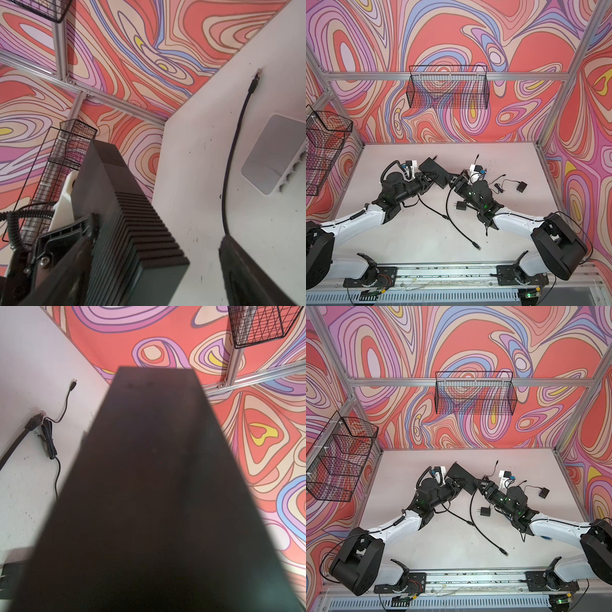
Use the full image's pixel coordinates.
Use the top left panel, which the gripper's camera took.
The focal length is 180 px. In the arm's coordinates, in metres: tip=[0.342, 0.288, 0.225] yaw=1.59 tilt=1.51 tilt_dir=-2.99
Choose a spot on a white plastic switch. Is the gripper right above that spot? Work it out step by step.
White plastic switch: pixel (272, 151)
Going straight down, the gripper lands at: (150, 246)
Gap right in the picture ≈ 0.013 m
Gap up in the picture ≈ 0.154 m
Picture right, in the arm's axes = (cos(yaw), sin(yaw)) = (cos(1.59), sin(1.59)) = (-0.019, 1.000)
Picture up, in the arm's axes = (-sin(yaw), cos(yaw)) = (-1.000, -0.019)
Move = gap right * picture right + gap up * picture up = 0.013 * (-0.019, 1.000) + 0.154 * (-1.000, -0.019) = (-0.154, 0.010) m
Goal = tip + move = (0.342, 0.288) + (-0.154, 0.010) = (0.188, 0.298) m
Distance to move = sqrt((-0.154)^2 + 0.010^2) = 0.154 m
Lined up (within 0.02 m)? 0.154 >= 0.02, so no
